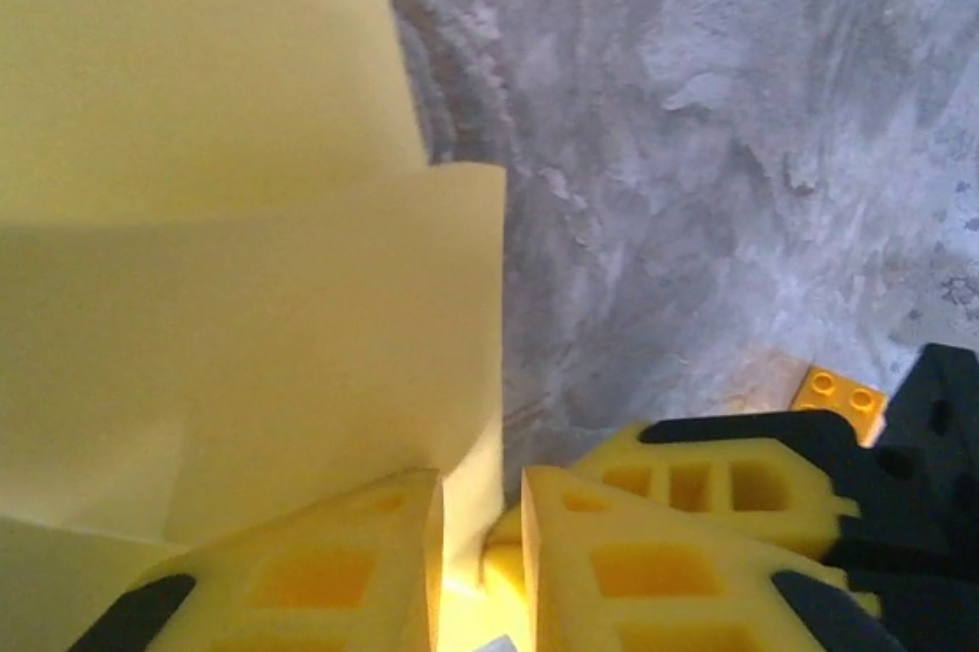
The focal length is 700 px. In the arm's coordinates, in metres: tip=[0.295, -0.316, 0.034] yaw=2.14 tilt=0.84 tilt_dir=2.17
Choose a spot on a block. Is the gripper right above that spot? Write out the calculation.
Block: pixel (836, 393)
Where the gripper would land: (414, 462)
Error right in the picture ≈ 0.240 m
Error up in the picture ≈ -0.115 m (as if seen from straight overhead; perspective puts the point's pixel above the landing spot)
Picture right, in the arm's axes = (cos(yaw), sin(yaw)) = (cos(2.14), sin(2.14)) = (-0.539, 0.842)
Picture up, in the arm's axes = (-sin(yaw), cos(yaw)) = (-0.842, -0.539)
Move = error right · picture right + error up · picture up = 0.240 · (-0.539, 0.842) + (-0.115) · (-0.842, -0.539) = (-0.033, 0.264) m
Goal = tip + move = (0.295, -0.316) + (-0.033, 0.264) = (0.262, -0.052) m
Distance to move = √((-0.033)² + 0.264²) = 0.266 m
Lined up (within 0.02 m)? 0.266 ≥ 0.02, so no
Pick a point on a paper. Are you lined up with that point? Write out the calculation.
Paper: pixel (161, 172)
Where the gripper would land: (414, 462)
Error right in the picture ≈ -0.026 m
Error up in the picture ≈ 0.050 m
Picture right, in the arm's axes = (cos(yaw), sin(yaw)) = (cos(2.14), sin(2.14)) = (-0.539, 0.842)
Picture up, in the arm's axes = (-sin(yaw), cos(yaw)) = (-0.842, -0.539)
Move = error right · picture right + error up · picture up = -0.026 · (-0.539, 0.842) + 0.050 · (-0.842, -0.539) = (-0.028, -0.049) m
Goal = tip + move = (0.295, -0.316) + (-0.028, -0.049) = (0.267, -0.365) m
Distance to move = √((-0.028)² + (-0.049)²) = 0.056 m
Lined up (within 0.02 m)? 0.056 ≥ 0.02, so no
